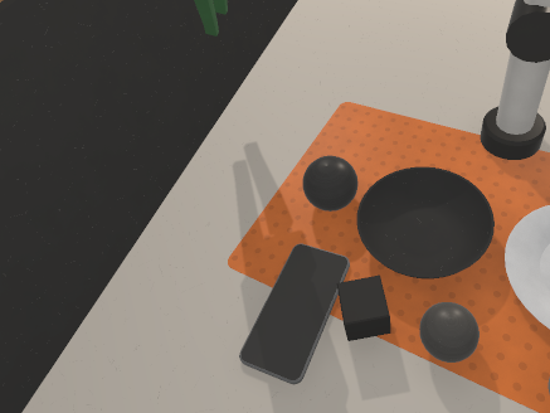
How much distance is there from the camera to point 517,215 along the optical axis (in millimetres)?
525

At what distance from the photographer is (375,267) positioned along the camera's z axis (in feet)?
1.74

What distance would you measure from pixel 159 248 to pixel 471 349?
39.7 cm

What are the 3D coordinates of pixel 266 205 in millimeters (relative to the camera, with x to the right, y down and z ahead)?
(-11, -1, 621)

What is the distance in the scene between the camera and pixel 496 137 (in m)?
0.56

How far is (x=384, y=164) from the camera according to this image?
0.62 m

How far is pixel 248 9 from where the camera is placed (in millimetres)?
1037

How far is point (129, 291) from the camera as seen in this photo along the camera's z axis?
0.59 meters

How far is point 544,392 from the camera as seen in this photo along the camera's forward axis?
1.354 feet

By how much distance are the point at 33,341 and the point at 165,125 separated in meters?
0.40

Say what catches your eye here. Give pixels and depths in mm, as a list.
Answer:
- phone (295,314): 510 mm
- ball (330,183): 539 mm

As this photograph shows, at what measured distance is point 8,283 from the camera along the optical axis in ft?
2.12

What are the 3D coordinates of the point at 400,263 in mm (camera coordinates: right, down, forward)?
(144, 65, 513)

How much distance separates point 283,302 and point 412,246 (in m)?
0.16
